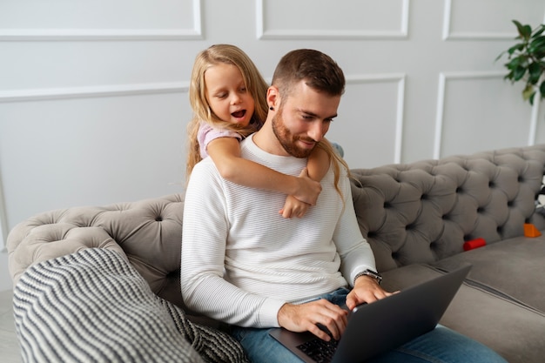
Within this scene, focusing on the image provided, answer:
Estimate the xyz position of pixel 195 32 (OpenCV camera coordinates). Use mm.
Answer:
(-381, -737, 2451)

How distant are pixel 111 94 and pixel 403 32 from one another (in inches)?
72.3

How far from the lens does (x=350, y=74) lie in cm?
299

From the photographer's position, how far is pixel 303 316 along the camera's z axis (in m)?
1.07

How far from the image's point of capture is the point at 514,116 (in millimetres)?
3744

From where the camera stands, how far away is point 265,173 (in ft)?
3.87

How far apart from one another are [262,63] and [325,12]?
1.63 ft

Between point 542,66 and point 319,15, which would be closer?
point 319,15

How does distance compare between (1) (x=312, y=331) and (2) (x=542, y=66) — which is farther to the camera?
(2) (x=542, y=66)

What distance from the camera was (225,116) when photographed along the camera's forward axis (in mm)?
1398

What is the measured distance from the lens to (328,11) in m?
2.83

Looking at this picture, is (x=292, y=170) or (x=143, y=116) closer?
(x=292, y=170)

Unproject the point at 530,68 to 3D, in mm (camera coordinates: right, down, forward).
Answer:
(1767, -775, 3391)

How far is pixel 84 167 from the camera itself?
2.37m

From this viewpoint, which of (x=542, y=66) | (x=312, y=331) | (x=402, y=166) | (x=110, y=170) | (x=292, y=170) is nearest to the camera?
(x=312, y=331)

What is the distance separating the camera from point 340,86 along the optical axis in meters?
1.17

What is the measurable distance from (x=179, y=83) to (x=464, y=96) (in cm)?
207

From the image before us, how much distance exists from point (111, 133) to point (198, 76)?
114 cm

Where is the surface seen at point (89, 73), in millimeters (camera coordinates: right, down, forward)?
(-843, -497, 2279)

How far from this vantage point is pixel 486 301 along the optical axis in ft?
4.99

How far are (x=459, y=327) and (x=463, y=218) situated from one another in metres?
0.66

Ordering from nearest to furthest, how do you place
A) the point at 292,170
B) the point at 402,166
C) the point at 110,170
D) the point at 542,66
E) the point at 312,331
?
the point at 312,331 → the point at 292,170 → the point at 402,166 → the point at 110,170 → the point at 542,66

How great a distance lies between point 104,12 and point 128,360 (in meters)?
1.92
